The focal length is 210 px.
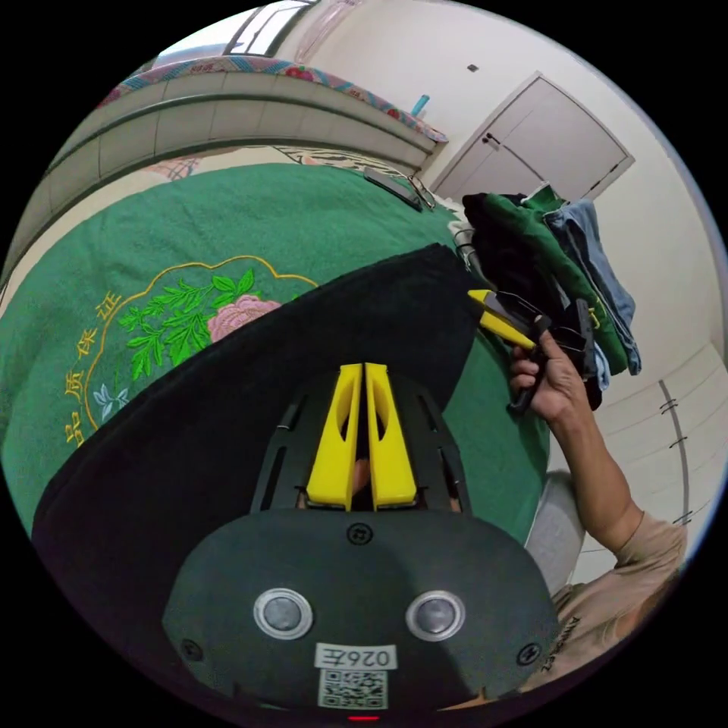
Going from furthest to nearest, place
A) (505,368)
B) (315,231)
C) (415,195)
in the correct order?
(415,195), (505,368), (315,231)

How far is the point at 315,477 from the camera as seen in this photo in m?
0.07

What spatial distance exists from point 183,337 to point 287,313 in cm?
8.3

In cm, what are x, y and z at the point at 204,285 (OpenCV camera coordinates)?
(-13.7, -7.1, 14.0)

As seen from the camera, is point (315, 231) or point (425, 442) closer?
point (425, 442)

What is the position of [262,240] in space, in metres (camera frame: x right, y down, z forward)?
(-0.111, -0.135, 0.183)

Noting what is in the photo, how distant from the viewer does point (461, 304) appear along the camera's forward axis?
0.29 meters

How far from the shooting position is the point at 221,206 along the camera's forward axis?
0.17 m

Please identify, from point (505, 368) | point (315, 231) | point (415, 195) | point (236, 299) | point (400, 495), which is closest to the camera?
point (400, 495)

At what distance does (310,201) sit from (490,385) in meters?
0.36

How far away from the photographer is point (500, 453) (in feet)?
0.72

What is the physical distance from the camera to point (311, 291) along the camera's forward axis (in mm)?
179

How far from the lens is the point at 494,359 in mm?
288

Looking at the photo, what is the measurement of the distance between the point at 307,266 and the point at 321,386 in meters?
0.15

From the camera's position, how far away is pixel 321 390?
0.10 metres

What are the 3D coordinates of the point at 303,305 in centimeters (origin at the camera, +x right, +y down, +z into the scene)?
(-5.4, -5.4, 16.9)

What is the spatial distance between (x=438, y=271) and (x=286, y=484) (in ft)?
1.10

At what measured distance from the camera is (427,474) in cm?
6.7

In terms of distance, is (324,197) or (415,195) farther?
(415,195)

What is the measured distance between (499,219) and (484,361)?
0.27 metres

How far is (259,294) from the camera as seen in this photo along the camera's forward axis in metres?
0.16

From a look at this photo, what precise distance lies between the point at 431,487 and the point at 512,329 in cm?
27.7

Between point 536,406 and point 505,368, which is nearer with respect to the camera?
point 536,406
